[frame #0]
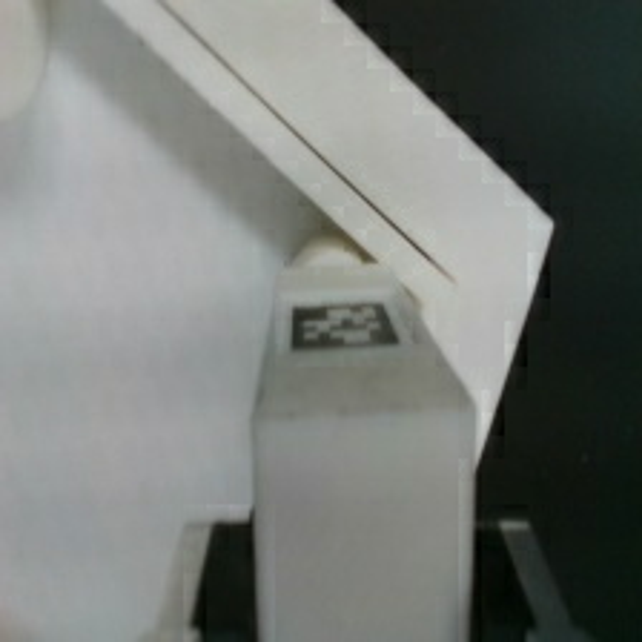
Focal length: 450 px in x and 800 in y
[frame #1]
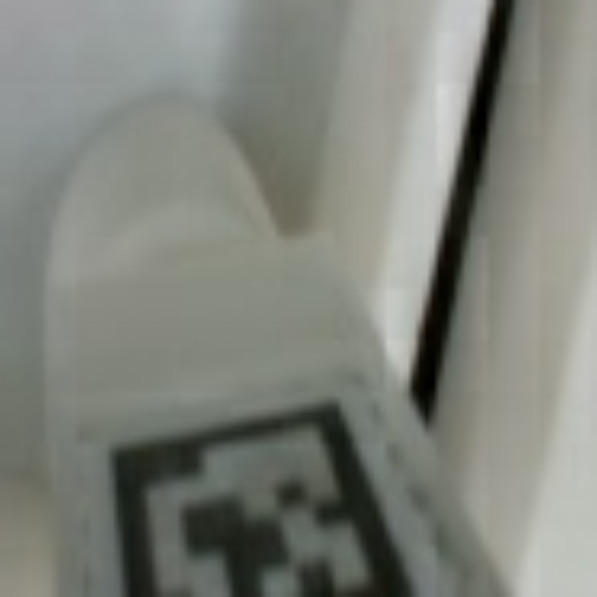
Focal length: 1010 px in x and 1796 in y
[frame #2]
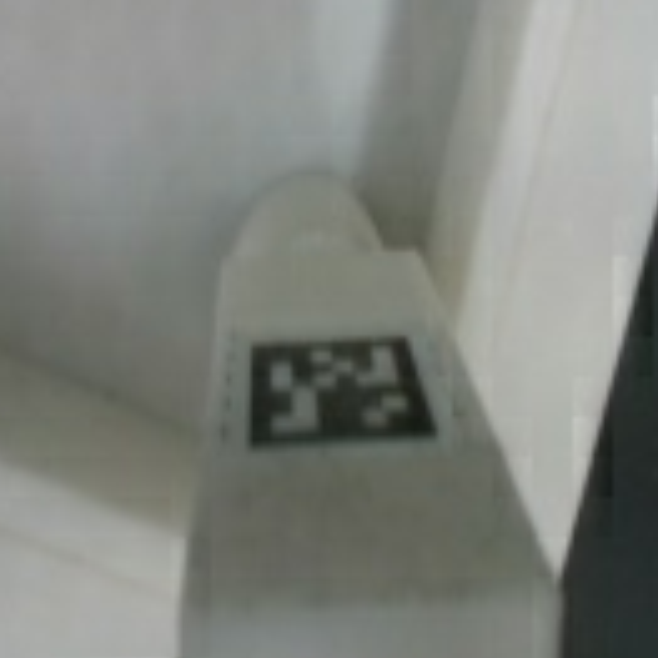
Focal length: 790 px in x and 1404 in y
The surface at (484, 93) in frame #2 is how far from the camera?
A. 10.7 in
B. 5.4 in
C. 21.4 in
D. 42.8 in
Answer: B
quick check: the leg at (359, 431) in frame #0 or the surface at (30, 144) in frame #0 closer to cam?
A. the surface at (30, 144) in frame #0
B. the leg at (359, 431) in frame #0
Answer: B
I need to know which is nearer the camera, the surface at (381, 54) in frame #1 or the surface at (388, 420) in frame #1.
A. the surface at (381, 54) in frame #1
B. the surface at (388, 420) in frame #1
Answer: B
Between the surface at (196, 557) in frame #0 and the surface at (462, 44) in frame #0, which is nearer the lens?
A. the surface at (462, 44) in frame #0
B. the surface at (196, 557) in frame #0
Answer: B
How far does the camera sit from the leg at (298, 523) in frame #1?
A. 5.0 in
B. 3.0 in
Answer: B
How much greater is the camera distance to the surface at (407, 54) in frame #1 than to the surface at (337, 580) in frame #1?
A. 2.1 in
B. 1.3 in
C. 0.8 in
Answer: A
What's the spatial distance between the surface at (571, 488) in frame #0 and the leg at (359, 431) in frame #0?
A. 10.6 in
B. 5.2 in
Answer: B
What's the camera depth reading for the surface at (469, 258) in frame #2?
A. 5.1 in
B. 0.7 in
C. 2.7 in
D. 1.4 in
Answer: A
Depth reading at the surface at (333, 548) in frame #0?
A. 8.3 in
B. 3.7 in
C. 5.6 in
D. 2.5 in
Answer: D
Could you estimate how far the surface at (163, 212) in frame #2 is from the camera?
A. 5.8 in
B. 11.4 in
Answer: A
